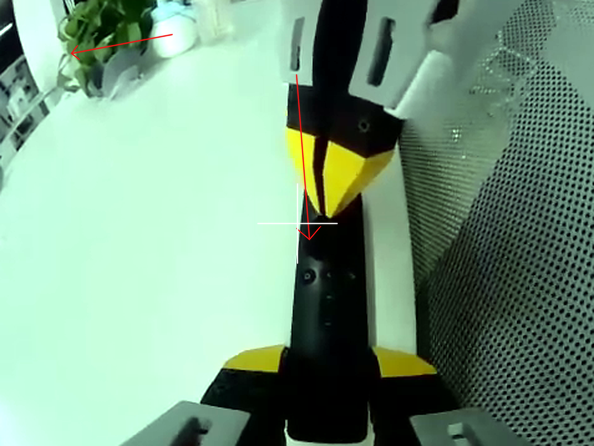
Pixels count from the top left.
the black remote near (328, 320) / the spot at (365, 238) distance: 0.063 m
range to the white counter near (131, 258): 0.176 m
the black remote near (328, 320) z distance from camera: 0.117 m
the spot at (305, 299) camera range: 0.129 m
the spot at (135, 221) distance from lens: 0.196 m
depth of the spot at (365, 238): 0.160 m
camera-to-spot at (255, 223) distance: 0.178 m
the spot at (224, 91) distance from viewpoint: 0.300 m
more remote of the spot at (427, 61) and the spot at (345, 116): the spot at (345, 116)
